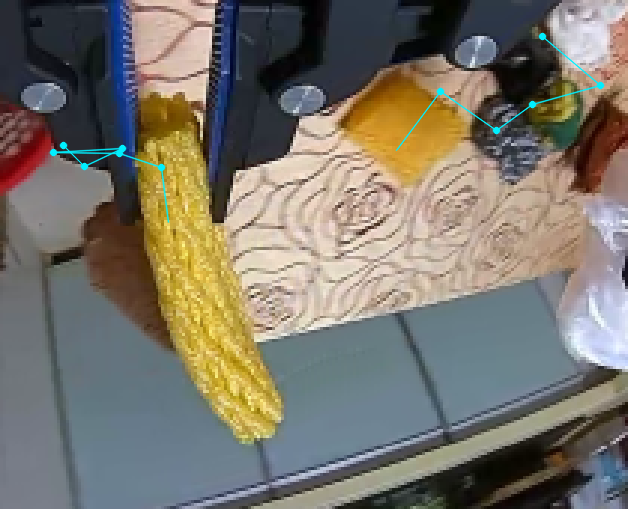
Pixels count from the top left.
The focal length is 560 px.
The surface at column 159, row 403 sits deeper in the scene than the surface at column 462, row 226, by 543mm.
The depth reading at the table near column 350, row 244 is 489mm.
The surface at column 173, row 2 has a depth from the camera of 257mm.
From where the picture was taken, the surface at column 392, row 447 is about 1036mm away.
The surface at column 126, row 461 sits 997mm from the camera.
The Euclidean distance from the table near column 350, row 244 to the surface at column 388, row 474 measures 678mm.
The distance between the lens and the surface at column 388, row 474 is 1008mm.
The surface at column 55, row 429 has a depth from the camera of 982mm.
